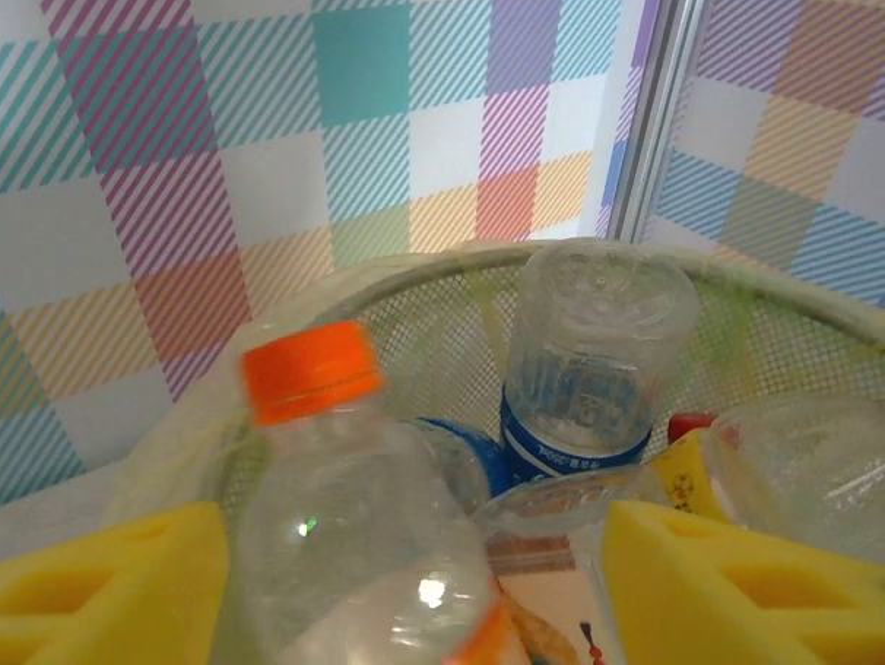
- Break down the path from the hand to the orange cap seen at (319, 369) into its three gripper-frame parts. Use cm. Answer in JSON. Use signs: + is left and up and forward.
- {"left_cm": 1.9, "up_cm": 1.1, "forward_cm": 3.4}
